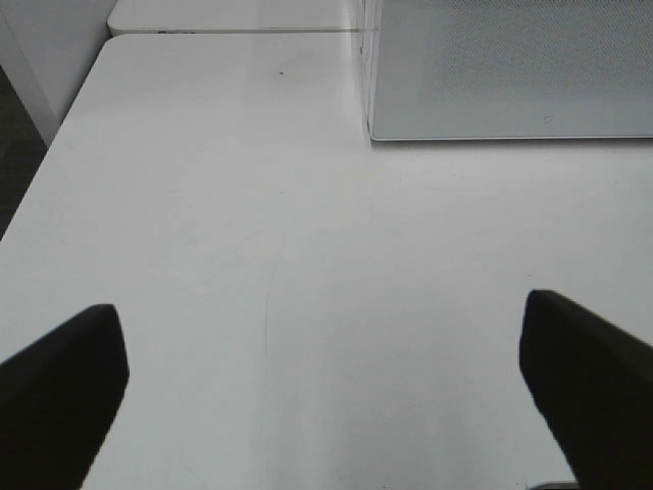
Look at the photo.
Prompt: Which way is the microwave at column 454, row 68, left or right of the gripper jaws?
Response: right

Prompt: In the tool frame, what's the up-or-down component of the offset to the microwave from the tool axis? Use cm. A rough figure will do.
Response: up 4

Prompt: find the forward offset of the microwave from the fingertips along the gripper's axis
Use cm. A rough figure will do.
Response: 38

